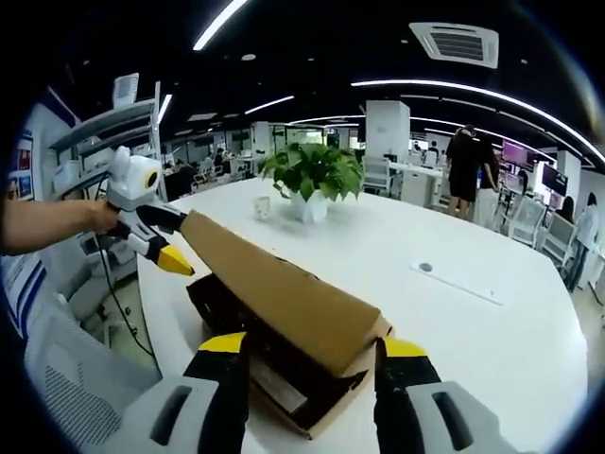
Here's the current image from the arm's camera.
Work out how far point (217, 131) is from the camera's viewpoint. Point (217, 131) sits about 531.3 centimetres away.
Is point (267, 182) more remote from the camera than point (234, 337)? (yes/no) Yes
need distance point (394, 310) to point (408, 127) Roughly 605.3 centimetres.
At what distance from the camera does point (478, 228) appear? That's 71.7 centimetres.
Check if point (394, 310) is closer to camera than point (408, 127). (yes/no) Yes
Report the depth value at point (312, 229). Depth: 70.2 centimetres.
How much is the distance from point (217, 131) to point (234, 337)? Just about 707.8 centimetres.
